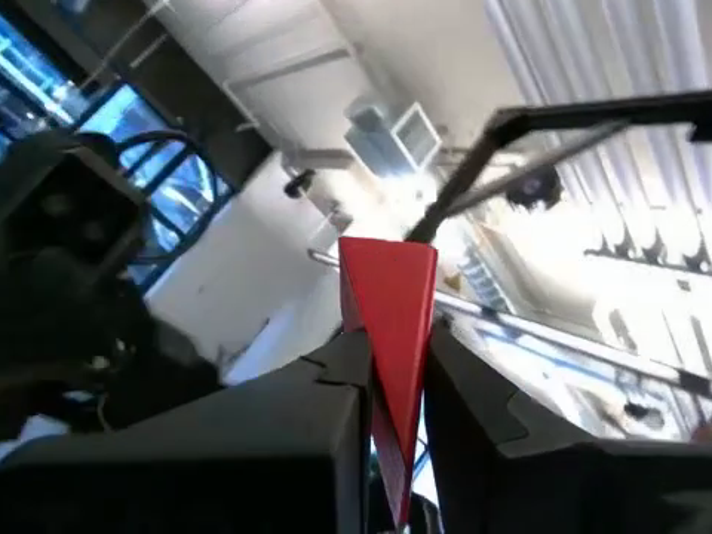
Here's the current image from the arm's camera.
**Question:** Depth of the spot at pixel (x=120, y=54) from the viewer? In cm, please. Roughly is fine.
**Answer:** Depth: 441 centimetres.

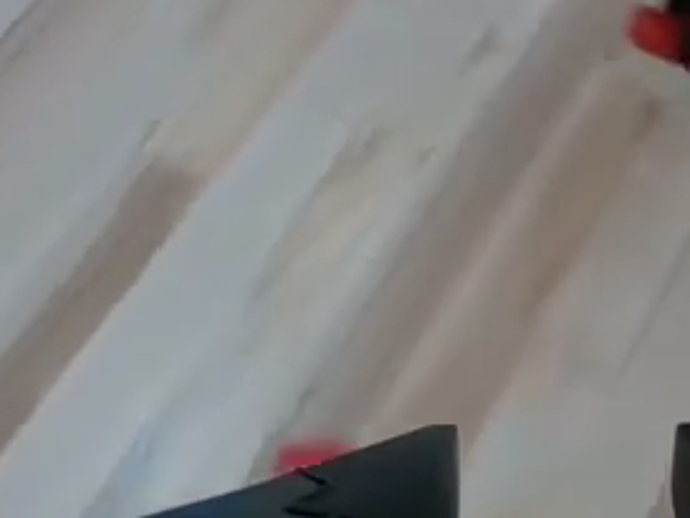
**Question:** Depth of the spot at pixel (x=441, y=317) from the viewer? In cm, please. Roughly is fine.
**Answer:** Depth: 40 centimetres.

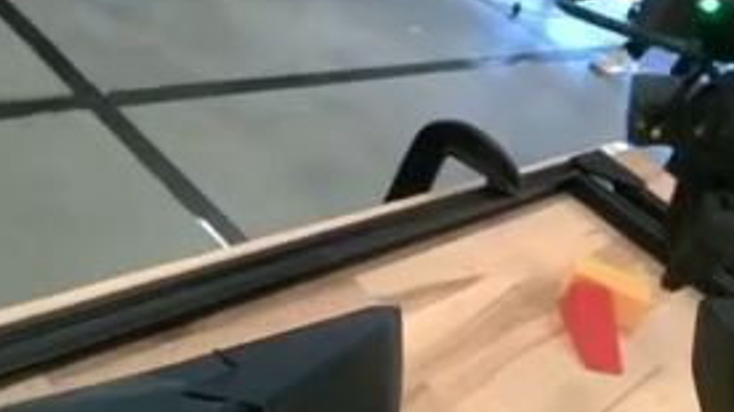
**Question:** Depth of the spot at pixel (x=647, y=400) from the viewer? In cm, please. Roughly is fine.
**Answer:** Depth: 57 centimetres.

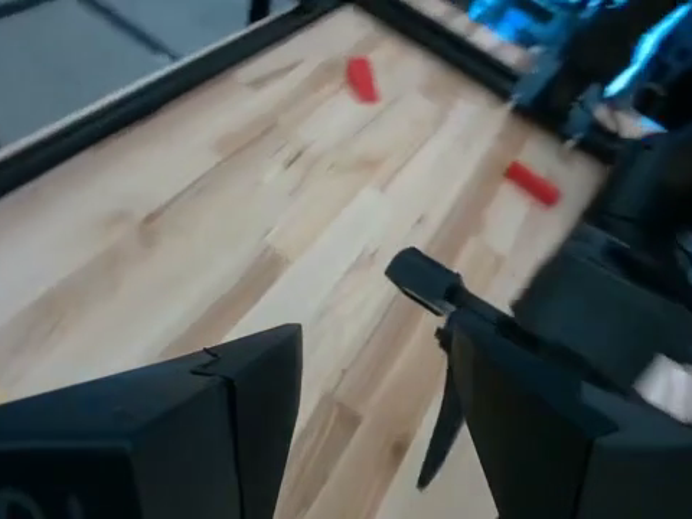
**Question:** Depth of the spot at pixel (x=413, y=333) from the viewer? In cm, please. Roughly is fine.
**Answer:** Depth: 45 centimetres.

